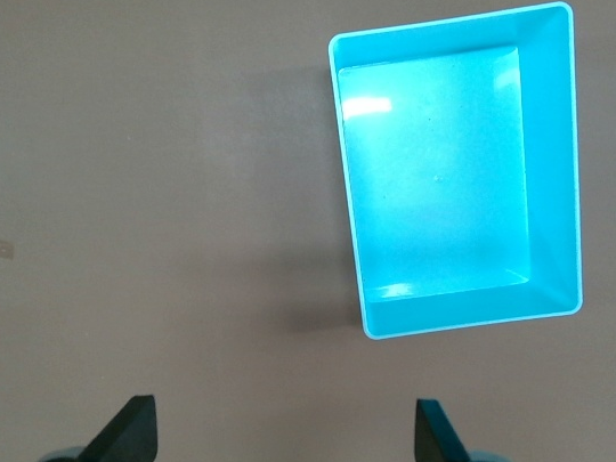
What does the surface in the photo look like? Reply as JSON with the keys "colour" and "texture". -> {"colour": "greyish brown", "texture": "smooth"}
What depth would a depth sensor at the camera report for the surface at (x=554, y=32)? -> 45.5 cm
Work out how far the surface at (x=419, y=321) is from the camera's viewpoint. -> 51.4 cm
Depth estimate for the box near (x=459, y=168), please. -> 55.0 cm
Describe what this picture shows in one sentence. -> An empty bright blue rectangular bin sits on a plain greyish-brown surface, with the dark tips of a gripper showing at the bottom edge.
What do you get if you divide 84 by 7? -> Twelve
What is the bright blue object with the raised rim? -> It is an open rectangular bin or tray that looks like plastic.
